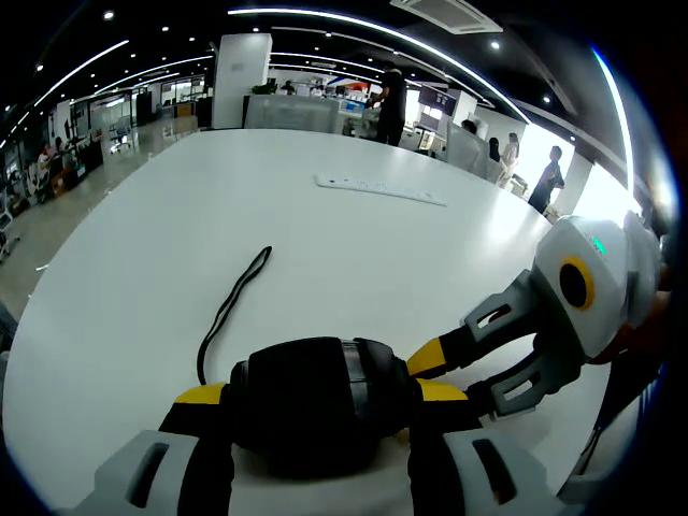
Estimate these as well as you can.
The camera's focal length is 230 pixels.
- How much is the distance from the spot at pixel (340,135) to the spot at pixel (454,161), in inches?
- Just about 31.5in.
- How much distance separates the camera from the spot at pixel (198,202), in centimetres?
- Roughly 28.2cm from the viewpoint.
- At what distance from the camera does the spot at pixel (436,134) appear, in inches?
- It's 124.4in away.
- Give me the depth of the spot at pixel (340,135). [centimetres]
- I'd estimate 80.4cm.
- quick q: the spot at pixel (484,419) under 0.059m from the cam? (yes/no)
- no
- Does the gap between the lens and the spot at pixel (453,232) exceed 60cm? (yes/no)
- no
